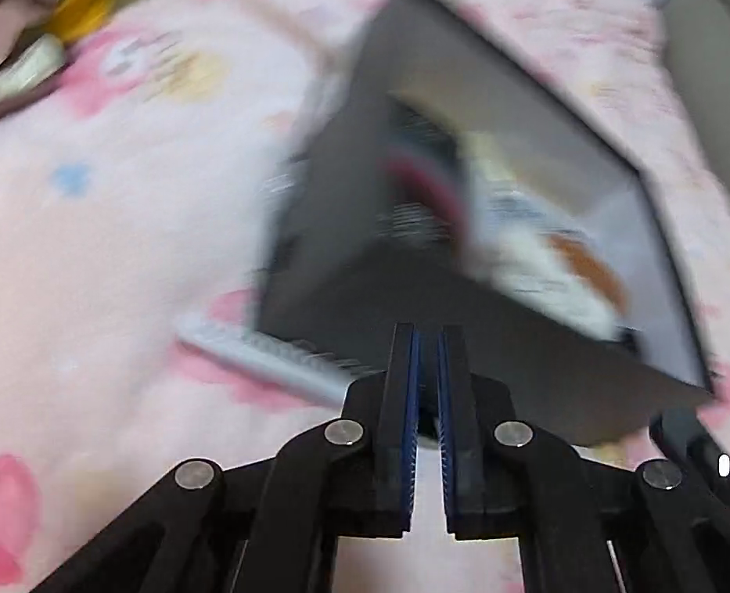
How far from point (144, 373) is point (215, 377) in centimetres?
3.1

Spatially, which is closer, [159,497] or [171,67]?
[159,497]

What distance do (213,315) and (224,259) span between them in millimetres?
29

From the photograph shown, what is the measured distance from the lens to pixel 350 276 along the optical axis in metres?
0.16

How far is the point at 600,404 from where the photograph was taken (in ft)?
0.77

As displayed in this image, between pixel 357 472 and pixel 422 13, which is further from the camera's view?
pixel 422 13

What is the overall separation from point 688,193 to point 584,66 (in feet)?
0.80

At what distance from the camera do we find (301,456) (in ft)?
0.25

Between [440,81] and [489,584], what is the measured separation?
34.9 cm

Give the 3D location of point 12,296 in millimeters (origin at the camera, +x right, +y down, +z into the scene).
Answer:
(-140, 7, 153)

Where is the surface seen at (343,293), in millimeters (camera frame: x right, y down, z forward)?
(-7, -1, 169)

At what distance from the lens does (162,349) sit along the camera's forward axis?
0.19m

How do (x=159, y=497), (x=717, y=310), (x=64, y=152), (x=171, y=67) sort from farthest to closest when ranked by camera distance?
1. (x=717, y=310)
2. (x=171, y=67)
3. (x=64, y=152)
4. (x=159, y=497)

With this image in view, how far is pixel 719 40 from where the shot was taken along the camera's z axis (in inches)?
31.67

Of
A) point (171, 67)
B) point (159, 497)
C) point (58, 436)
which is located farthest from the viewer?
point (171, 67)

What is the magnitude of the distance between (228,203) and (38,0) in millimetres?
156

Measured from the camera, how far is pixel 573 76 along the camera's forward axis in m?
0.56

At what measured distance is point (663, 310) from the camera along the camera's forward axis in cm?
32.8

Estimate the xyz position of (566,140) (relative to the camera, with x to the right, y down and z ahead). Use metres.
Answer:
(0.173, -0.132, 0.370)

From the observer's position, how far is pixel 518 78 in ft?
1.07

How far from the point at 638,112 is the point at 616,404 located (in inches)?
22.07

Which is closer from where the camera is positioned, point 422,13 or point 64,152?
point 64,152

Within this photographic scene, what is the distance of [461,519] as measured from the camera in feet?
0.23
